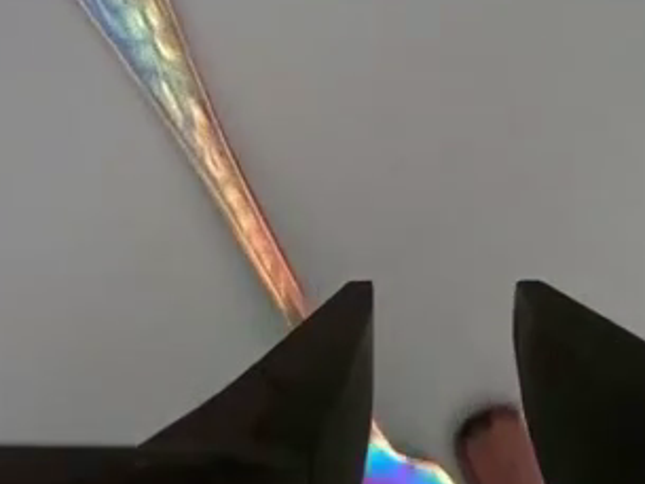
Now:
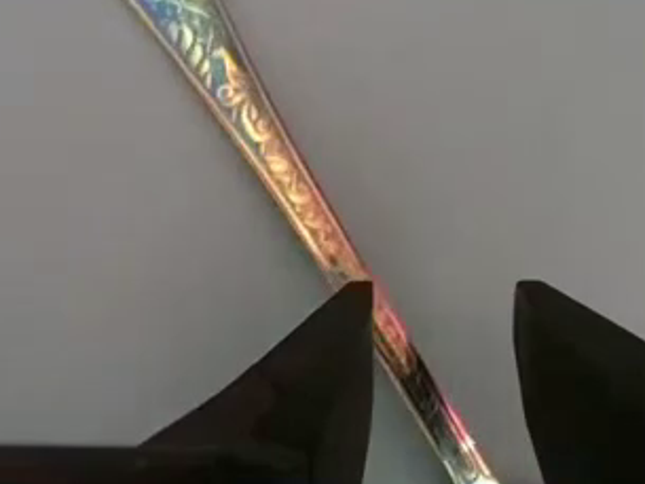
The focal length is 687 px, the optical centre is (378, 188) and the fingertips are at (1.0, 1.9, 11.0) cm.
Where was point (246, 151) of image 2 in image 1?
[207, 186]
